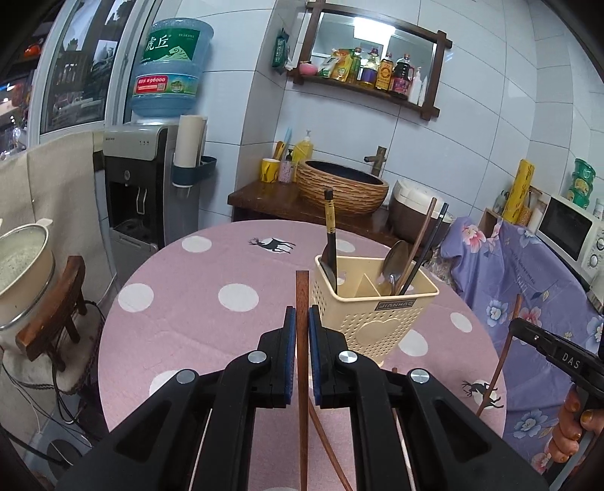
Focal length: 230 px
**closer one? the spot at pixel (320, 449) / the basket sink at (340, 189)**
Should be the spot at pixel (320, 449).

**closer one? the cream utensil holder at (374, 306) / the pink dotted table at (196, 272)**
Should be the cream utensil holder.

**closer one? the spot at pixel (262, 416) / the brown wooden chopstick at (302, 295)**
Should be the brown wooden chopstick at (302, 295).

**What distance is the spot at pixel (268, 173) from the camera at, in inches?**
I'd say 40.3 inches.

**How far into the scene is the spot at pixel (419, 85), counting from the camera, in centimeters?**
It's 77.5 centimeters away.

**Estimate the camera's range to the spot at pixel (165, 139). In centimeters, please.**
Somewhere near 55.2 centimeters.

